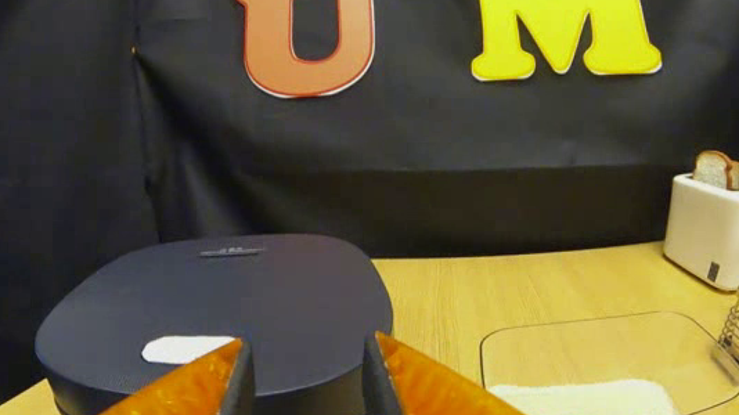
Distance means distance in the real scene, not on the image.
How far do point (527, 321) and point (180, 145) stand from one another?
0.764m

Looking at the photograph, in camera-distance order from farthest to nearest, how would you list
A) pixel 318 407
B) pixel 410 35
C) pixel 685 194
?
pixel 410 35 → pixel 685 194 → pixel 318 407

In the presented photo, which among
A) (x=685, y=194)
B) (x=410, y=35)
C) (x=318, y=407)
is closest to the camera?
(x=318, y=407)

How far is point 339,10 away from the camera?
2.404 feet

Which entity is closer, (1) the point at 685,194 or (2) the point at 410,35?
(1) the point at 685,194

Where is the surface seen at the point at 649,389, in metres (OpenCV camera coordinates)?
(0.265, 0.199, 0.316)

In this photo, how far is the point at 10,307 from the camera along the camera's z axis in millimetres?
649

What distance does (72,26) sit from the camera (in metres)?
0.700

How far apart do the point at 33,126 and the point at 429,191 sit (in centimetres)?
78.6

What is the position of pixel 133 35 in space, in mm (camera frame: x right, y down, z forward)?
(-531, -437, 818)

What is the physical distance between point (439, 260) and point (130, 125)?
716 millimetres

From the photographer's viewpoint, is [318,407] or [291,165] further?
[291,165]

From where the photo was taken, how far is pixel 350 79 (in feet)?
2.449

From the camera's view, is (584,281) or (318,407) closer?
(318,407)

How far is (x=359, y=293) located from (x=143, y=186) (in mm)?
802

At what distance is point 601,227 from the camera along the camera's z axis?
718 mm

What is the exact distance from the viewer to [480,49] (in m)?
0.677

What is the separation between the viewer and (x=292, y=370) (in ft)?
0.547

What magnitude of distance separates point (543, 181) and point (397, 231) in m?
0.281

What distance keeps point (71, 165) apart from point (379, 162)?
2.047ft

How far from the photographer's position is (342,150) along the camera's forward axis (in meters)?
0.770

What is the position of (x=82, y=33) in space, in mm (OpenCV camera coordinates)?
(-611, -411, 722)

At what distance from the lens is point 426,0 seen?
2.239 feet
